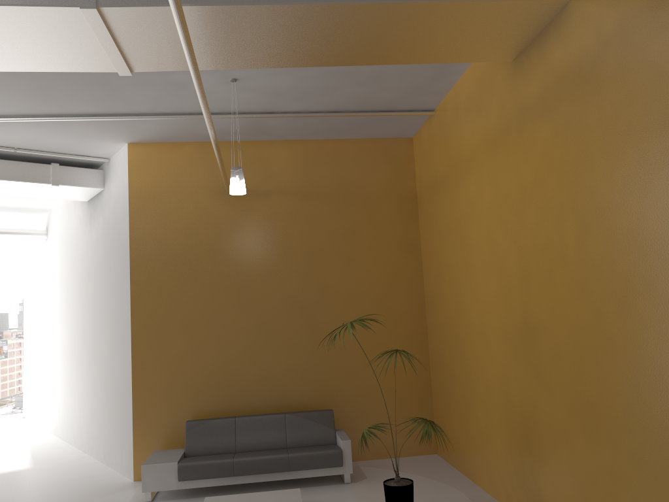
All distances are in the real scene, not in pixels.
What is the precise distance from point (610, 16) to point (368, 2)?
1.56m

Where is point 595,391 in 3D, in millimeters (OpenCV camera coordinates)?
(1820, 982, 4040)

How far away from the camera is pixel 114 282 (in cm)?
833

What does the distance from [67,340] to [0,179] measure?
12.0ft

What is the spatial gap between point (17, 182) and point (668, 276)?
8.16 metres

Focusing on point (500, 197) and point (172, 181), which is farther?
point (172, 181)

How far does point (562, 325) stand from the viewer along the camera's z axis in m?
4.44

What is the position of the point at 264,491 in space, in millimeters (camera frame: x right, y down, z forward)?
(-813, 2781, 6710)

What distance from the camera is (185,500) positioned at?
21.4ft

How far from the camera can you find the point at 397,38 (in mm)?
4503

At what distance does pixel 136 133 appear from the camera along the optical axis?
7.63 metres

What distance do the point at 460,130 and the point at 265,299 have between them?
11.3 feet

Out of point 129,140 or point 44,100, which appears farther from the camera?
point 129,140

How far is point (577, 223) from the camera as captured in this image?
4179 millimetres

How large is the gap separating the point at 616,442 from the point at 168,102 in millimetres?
5567

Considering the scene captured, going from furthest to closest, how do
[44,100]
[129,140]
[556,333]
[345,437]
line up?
[129,140], [345,437], [44,100], [556,333]

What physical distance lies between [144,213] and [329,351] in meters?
3.17

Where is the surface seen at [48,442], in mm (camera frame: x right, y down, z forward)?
(-5230, 3489, 10578)

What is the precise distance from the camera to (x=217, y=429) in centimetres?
729

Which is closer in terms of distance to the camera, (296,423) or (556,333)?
(556,333)

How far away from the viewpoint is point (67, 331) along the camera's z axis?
10568 mm

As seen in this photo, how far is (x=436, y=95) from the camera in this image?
22.7ft

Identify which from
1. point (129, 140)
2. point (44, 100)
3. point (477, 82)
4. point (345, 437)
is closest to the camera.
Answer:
point (477, 82)
